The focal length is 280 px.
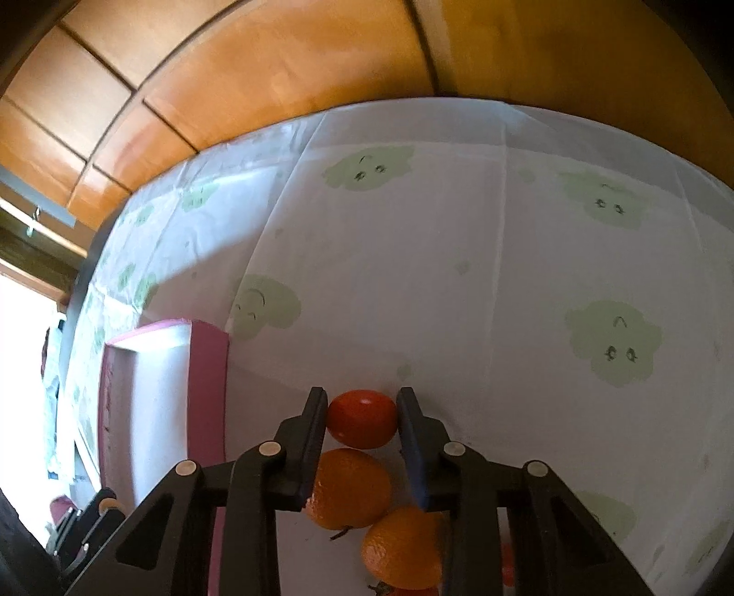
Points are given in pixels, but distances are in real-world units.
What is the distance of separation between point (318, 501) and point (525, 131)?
0.26 m

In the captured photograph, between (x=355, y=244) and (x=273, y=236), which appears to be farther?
(x=273, y=236)

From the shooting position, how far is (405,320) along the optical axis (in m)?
0.14

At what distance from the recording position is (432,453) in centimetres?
7.4

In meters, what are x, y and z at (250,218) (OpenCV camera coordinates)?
(-0.089, -0.082, 0.205)

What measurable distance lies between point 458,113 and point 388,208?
0.374 ft

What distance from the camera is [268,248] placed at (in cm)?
18.6

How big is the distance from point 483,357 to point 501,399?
0.02 metres

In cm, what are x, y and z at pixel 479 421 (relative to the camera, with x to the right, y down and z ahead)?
(5.3, 4.6, 11.4)

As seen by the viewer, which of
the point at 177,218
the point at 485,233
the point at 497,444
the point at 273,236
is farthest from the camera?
the point at 177,218

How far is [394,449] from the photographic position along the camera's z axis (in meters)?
0.12

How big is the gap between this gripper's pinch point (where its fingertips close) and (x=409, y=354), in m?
0.03

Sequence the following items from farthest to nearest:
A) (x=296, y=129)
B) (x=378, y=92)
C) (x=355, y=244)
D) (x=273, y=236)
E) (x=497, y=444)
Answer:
(x=296, y=129), (x=378, y=92), (x=273, y=236), (x=355, y=244), (x=497, y=444)

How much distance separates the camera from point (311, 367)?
14.8 cm

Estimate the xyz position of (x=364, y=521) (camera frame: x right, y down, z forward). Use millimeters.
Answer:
(1, 80, 91)

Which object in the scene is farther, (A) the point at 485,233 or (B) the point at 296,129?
(B) the point at 296,129

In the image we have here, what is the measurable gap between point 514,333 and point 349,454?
3.61 inches

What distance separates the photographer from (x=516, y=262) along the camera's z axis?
128 millimetres

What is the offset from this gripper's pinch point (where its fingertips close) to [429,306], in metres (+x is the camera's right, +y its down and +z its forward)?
(0.032, -0.043, 0.008)

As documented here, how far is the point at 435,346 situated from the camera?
13.0 centimetres

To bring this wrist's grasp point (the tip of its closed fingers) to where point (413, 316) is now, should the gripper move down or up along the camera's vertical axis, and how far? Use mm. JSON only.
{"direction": "up", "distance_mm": 38}

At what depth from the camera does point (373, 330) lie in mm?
143

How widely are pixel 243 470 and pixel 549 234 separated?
17.2 cm

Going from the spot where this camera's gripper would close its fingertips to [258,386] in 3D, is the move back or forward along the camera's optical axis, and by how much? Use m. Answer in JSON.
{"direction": "forward", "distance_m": 0.026}

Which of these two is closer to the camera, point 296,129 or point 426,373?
point 426,373

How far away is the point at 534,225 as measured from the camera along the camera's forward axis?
5.08 inches
